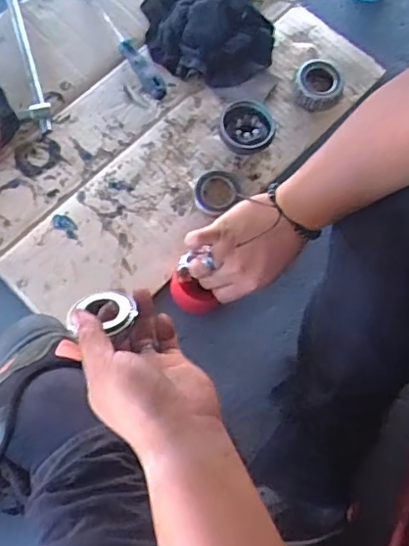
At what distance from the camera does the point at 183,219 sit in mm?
709

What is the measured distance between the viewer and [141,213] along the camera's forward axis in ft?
2.32

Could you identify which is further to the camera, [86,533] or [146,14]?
[146,14]

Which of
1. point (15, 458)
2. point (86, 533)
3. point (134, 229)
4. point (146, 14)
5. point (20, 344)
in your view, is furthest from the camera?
point (146, 14)

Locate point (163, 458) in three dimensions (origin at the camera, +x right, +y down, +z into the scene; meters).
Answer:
(-0.027, 0.121, 0.379)

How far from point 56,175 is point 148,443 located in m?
0.44

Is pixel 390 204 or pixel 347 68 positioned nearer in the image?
pixel 390 204

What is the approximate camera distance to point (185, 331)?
0.68 m

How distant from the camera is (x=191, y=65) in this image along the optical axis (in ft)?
2.48

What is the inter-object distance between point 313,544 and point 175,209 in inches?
15.70

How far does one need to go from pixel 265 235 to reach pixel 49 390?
0.845 ft

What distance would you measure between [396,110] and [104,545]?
414mm

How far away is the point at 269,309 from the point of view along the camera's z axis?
692 mm

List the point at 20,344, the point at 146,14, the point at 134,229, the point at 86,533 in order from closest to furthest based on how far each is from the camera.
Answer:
1. the point at 86,533
2. the point at 20,344
3. the point at 134,229
4. the point at 146,14

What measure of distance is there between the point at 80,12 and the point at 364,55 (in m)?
0.41

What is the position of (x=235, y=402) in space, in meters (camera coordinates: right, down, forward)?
(0.035, 0.150, 0.667)

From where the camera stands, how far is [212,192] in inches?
28.24

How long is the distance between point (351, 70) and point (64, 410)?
585 mm

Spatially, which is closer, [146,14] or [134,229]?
[134,229]

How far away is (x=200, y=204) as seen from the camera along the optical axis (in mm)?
703

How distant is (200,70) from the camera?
753 mm

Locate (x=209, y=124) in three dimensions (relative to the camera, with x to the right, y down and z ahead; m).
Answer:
(0.007, -0.198, 0.745)

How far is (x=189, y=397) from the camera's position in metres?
0.41
